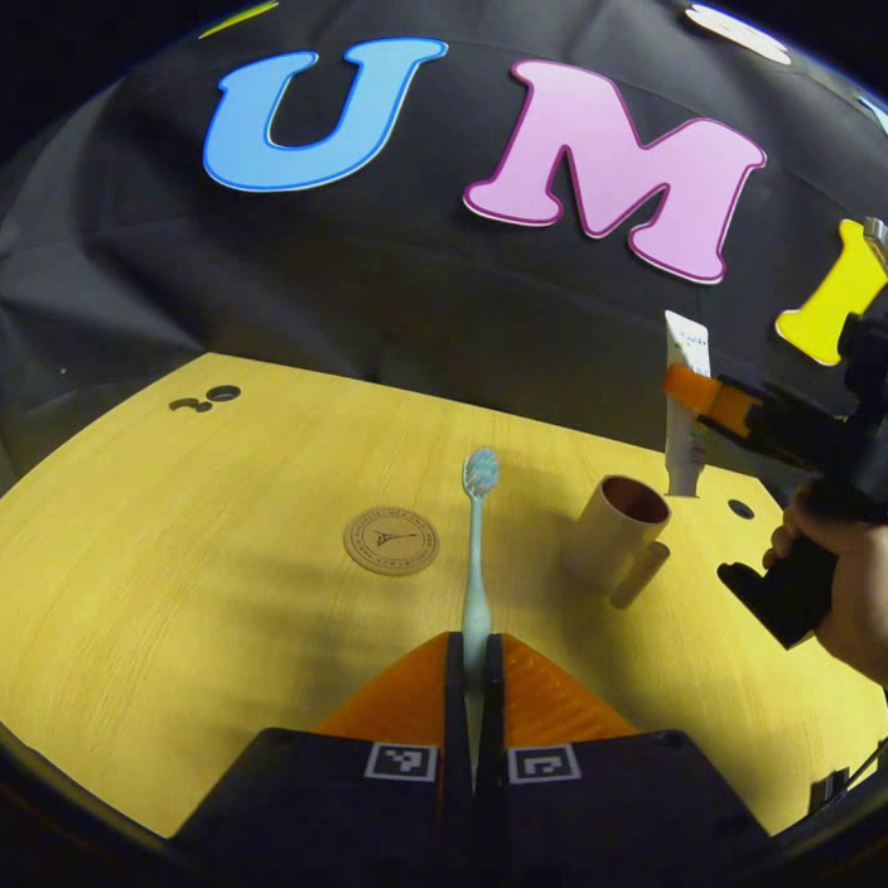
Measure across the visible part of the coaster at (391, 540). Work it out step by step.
Real span ~ 9.1 cm
Edges: (343, 537), (440, 545)
Apparent span = sqrt((440 - 343)**2 + (545 - 537)**2) = 97 px
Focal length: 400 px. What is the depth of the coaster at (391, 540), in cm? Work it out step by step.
Distance from the camera = focal length * real span / apparent span = 400 * 9.1 / 97 = 37.5 cm
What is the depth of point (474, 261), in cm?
45.9
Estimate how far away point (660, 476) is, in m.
0.604
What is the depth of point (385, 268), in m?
0.463
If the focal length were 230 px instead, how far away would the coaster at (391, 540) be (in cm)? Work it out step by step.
Distance from the camera = focal length * real span / apparent span = 230 * 9.1 / 97 = 21.6 cm
